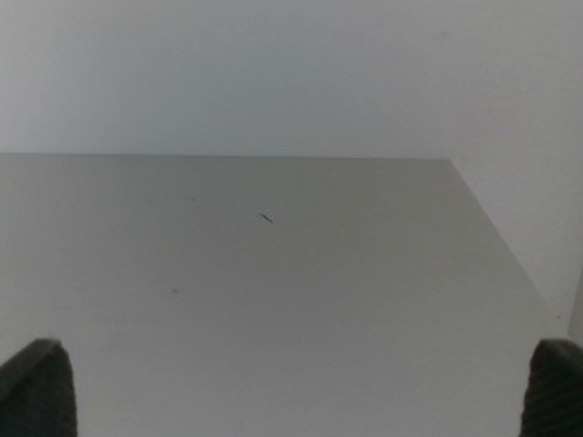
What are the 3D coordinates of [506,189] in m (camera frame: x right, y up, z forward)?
(0.201, 0.027, 0.705)

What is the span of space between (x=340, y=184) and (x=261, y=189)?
0.068 metres

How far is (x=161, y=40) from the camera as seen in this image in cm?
61.3

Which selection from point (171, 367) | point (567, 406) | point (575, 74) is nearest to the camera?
point (567, 406)

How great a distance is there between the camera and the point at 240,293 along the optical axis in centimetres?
47.0

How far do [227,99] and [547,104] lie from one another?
0.282 metres

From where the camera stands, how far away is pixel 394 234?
1.804ft

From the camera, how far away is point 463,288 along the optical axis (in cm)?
49.0

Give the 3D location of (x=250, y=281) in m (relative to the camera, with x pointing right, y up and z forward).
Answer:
(-0.027, -0.041, 0.482)

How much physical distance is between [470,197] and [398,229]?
0.092m

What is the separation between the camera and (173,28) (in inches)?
23.97

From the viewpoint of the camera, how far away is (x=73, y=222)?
1.774 ft

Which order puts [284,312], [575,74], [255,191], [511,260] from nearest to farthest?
[284,312]
[511,260]
[255,191]
[575,74]

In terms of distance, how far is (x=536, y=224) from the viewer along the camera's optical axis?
72.6 centimetres

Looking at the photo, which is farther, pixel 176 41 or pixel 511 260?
pixel 176 41

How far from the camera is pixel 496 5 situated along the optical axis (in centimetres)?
61.6

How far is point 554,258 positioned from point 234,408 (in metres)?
0.474

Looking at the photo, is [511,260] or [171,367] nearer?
[171,367]

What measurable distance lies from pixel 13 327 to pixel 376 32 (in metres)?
0.374

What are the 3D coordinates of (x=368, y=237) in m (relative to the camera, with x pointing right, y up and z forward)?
(0.056, -0.014, 0.545)

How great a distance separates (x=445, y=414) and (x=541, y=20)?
0.383 metres

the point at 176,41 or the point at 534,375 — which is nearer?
the point at 534,375

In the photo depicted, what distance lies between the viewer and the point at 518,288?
49.5 centimetres
